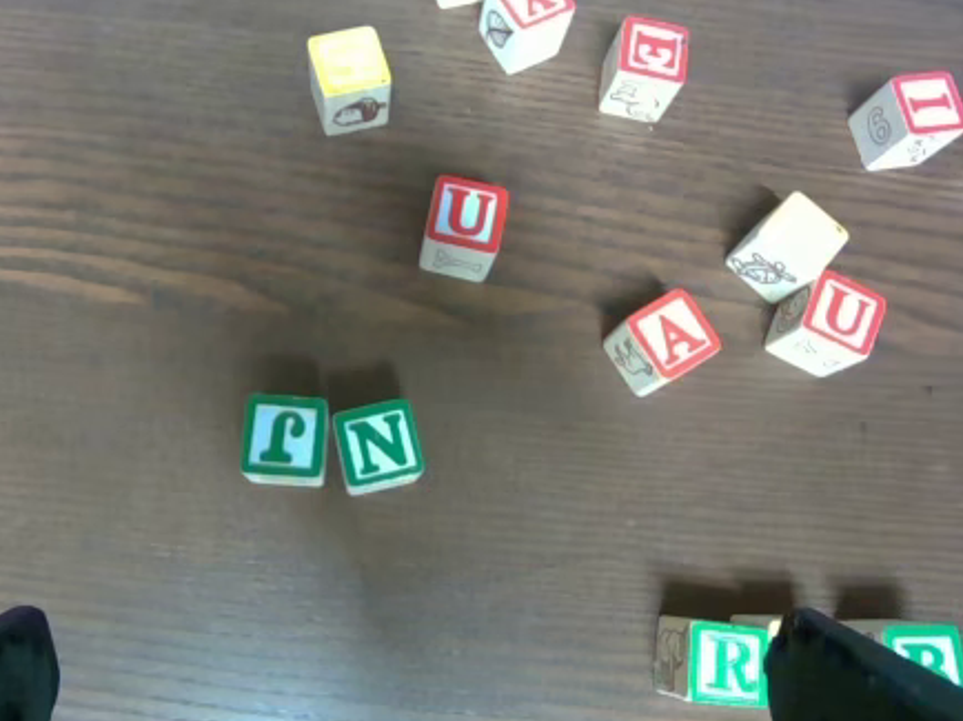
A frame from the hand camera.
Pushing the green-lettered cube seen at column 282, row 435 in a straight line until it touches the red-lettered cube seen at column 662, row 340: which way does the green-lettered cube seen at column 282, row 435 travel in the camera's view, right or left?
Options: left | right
right
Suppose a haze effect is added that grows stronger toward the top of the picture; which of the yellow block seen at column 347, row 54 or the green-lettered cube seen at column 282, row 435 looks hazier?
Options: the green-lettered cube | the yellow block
the yellow block
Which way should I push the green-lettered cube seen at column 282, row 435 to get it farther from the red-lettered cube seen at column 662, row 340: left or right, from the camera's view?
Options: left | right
left
